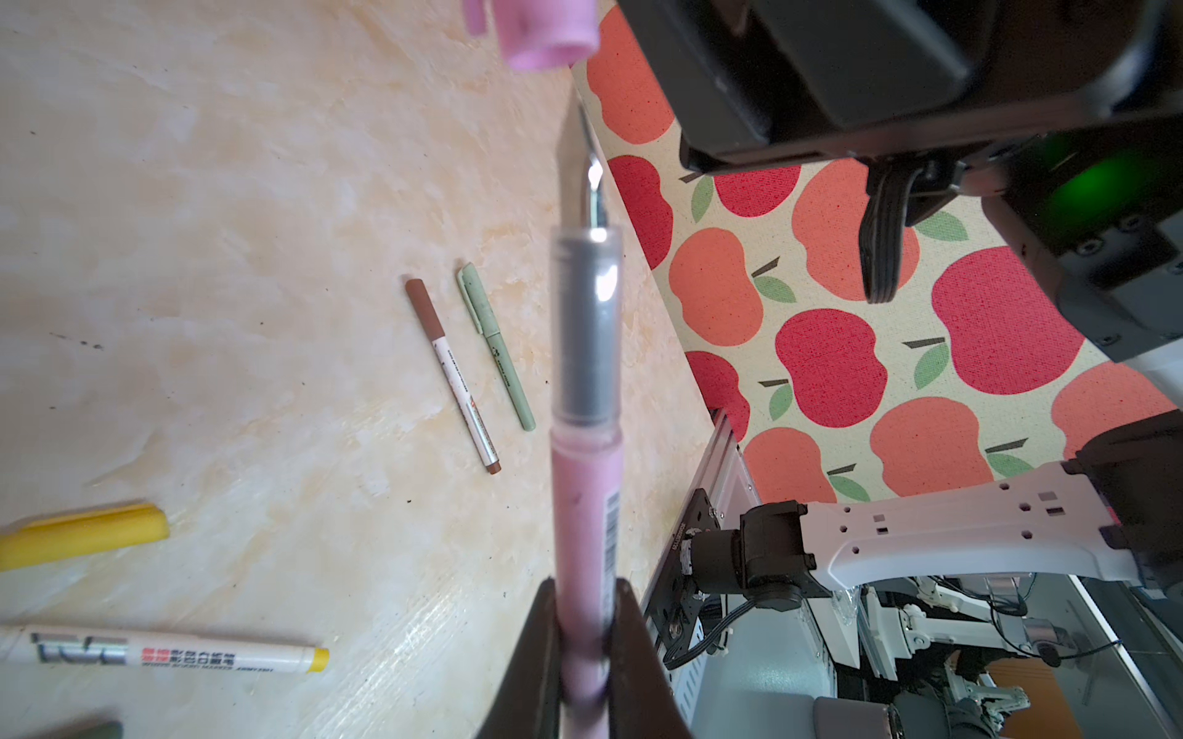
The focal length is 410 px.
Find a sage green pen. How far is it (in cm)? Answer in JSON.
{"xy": [470, 281], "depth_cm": 33.3}
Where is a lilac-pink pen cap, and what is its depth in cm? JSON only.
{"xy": [552, 26], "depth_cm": 4.9}
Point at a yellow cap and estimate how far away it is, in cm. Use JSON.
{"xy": [92, 532], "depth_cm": 15.0}
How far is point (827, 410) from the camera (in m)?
0.67
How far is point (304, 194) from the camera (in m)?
0.26
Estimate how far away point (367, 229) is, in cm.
28.2
